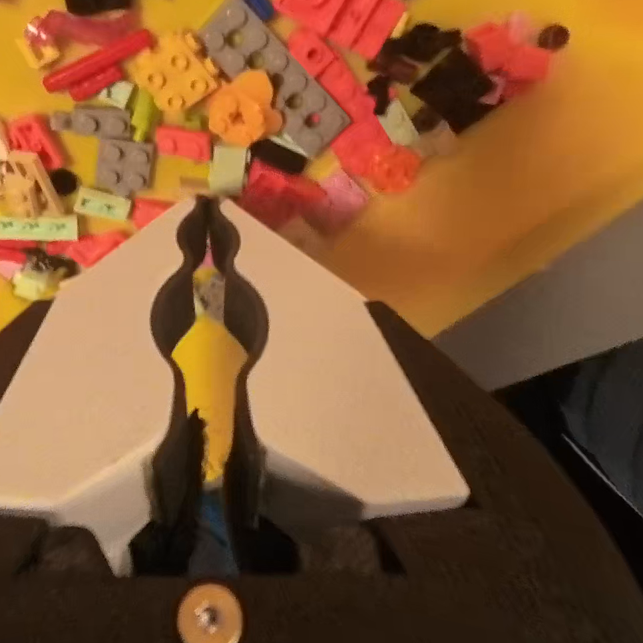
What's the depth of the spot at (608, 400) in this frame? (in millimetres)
395 mm
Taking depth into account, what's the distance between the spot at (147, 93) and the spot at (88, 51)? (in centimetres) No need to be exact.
2 cm
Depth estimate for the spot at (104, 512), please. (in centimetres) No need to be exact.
7 cm
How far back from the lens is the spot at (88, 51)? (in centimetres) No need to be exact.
13 cm
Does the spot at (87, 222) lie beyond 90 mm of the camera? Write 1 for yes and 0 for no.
1
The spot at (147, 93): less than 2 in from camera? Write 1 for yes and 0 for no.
0
